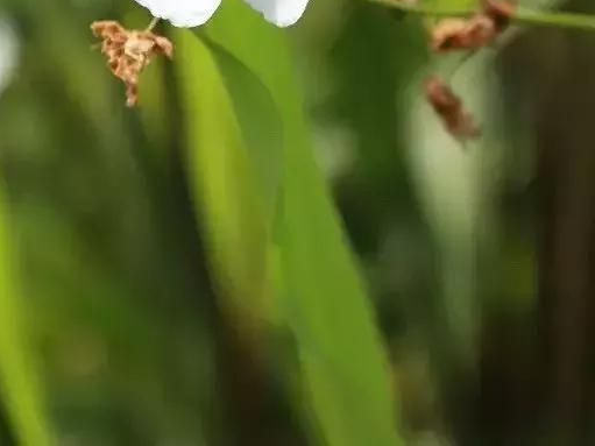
what depth is the withered brown flower located at (x=474, y=25) at
(Unit: inches)
=> 9.2
Can you tell how far the dried brown seed pod located at (x=129, y=51) is from the camera? (Unit: inches)
=> 8.3
What depth does the camera see the spot at (x=327, y=292) at? (Unit: inches)
=> 10.3
